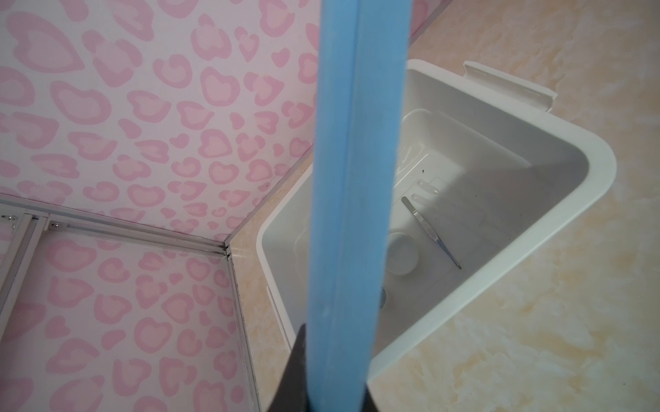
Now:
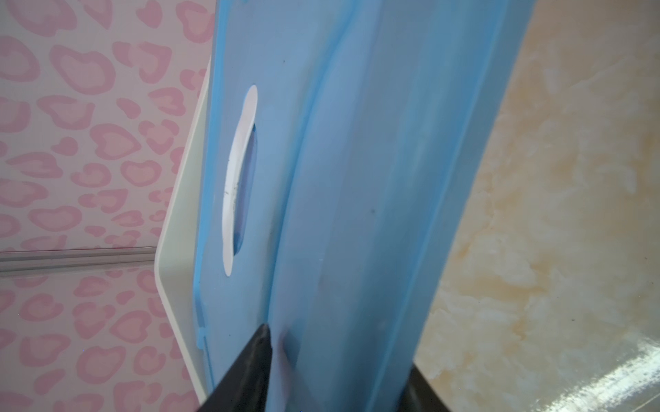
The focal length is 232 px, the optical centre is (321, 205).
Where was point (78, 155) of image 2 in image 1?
[185, 149]
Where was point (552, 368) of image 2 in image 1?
out of view
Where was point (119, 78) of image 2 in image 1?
[240, 97]
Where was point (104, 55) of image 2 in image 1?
[237, 79]
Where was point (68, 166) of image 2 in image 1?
[174, 155]
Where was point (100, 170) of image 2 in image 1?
[195, 164]
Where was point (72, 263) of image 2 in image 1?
[141, 237]
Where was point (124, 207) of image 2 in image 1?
[198, 198]
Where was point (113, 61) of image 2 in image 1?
[241, 85]
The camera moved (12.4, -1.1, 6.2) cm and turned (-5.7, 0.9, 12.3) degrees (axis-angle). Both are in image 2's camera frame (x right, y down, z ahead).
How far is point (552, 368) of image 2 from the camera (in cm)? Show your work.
In image 1: out of view, so can't triangulate
Depth by eye ≈ 19.2 cm
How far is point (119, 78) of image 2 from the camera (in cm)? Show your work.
In image 1: (240, 97)
Lens distortion: small, but non-square pixels can throw off triangulation
Depth by eye ≈ 39.4 cm
